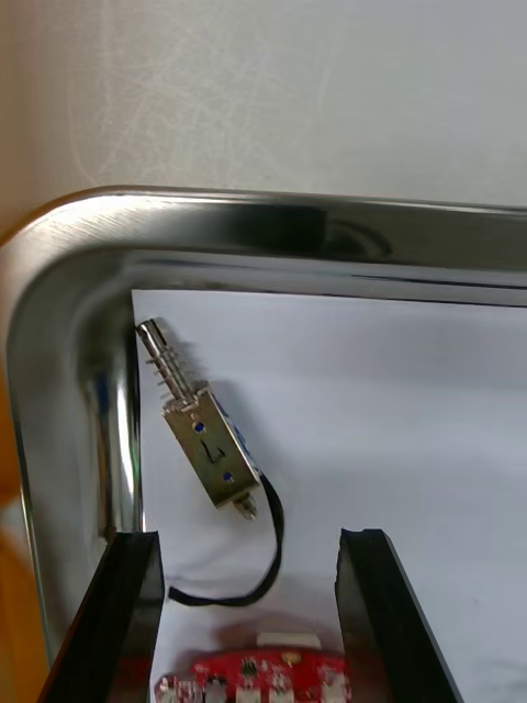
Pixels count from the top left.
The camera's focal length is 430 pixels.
* **point x=483, y=584/point x=139, y=77 farther from lens:** point x=483, y=584
* **depth to point x=315, y=180 (centimetres):** 10.7
* **point x=457, y=37 camera depth (centimetres):** 9.8
* **point x=347, y=148 camera range (centimetres):** 10.5
* **deeper of point x=63, y=182 and point x=322, y=231:** point x=63, y=182
* **straight-line distance point x=63, y=182 to point x=483, y=584 (centimetres):** 17.8
* **Euclidean distance point x=139, y=77 to point x=457, y=37 (centimetres):** 7.4
